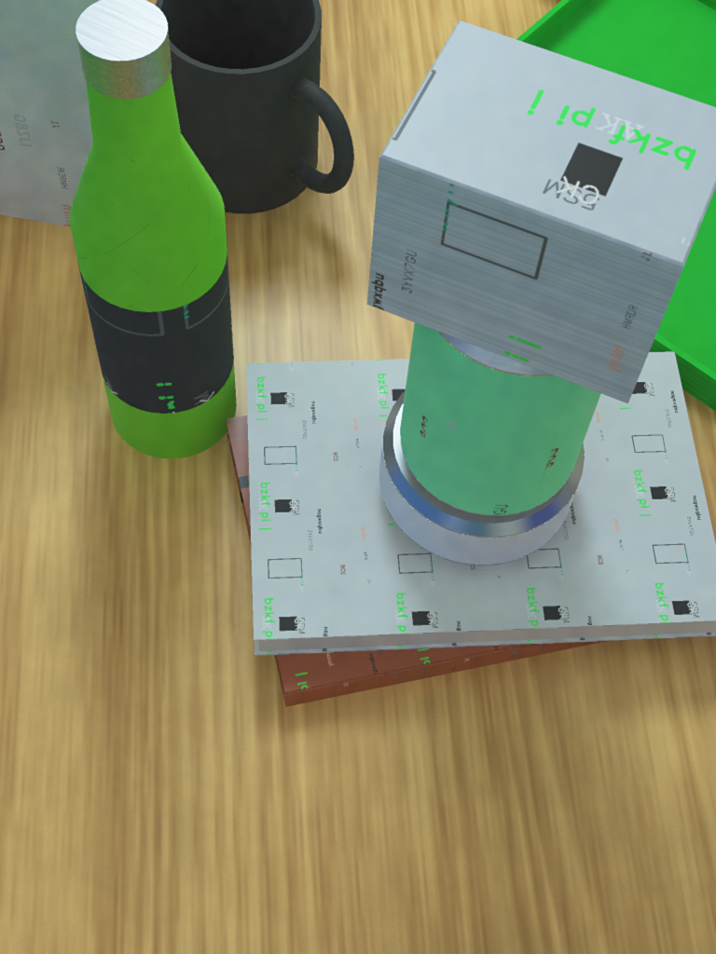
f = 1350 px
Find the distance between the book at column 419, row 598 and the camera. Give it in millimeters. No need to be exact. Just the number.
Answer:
567
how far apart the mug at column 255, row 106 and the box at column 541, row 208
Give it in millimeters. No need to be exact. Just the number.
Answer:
288
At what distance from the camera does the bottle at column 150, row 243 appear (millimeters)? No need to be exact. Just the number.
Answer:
503
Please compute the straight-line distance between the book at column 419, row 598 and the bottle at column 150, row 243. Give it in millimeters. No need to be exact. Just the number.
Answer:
184
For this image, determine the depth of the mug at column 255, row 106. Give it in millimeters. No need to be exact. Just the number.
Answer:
641
